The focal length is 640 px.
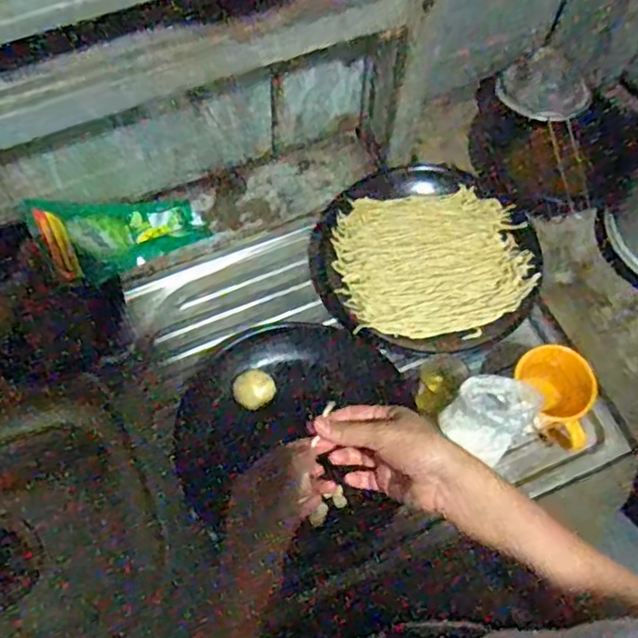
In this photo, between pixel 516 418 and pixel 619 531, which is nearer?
pixel 516 418

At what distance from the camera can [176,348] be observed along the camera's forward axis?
2.443 feet

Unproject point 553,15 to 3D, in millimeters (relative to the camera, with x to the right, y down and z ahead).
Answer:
(268, -341, 775)

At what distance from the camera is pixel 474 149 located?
823mm

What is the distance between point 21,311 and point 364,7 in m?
0.483

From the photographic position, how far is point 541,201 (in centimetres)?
77.9

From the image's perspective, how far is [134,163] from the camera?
75.6cm

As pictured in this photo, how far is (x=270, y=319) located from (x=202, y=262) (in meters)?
0.107

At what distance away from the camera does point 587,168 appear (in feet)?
2.536

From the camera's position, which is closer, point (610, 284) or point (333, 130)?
point (610, 284)

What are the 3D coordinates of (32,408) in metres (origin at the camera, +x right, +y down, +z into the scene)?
(-0.313, 0.100, 0.698)

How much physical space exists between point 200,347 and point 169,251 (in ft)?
0.386

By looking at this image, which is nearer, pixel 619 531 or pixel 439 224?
pixel 619 531

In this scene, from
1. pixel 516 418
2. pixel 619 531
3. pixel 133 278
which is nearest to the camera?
pixel 516 418

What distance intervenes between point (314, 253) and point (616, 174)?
0.360 m

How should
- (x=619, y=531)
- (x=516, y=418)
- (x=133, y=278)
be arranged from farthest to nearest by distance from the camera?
(x=133, y=278) → (x=619, y=531) → (x=516, y=418)

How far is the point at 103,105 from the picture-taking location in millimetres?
730

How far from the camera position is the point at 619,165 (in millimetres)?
753

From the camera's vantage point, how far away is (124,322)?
2.402 ft

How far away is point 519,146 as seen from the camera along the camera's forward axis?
31.67 inches

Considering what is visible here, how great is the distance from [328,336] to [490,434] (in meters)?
0.221

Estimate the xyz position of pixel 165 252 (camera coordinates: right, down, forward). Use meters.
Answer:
(-0.177, -0.073, 0.762)

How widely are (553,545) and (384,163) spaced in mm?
531
